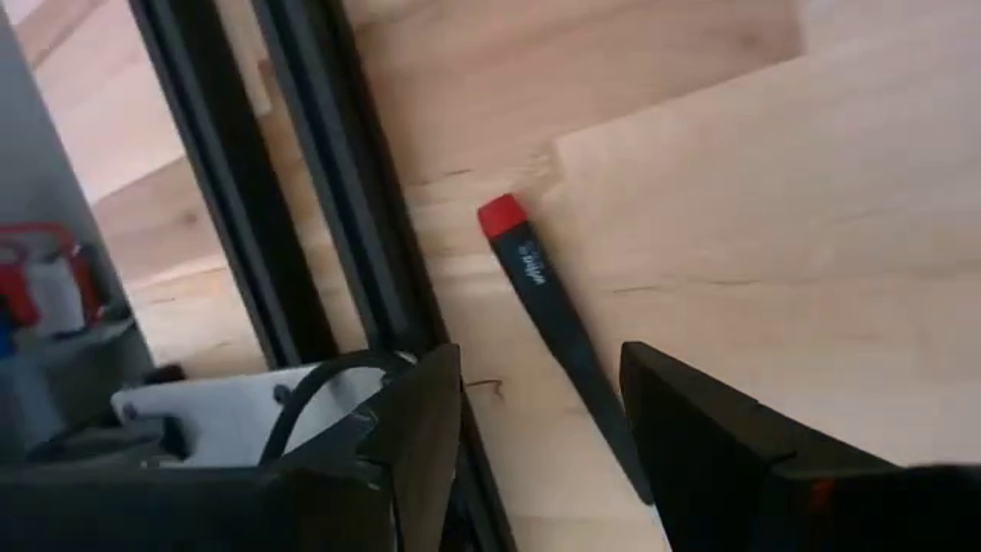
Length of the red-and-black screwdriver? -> It's about 110mm long.
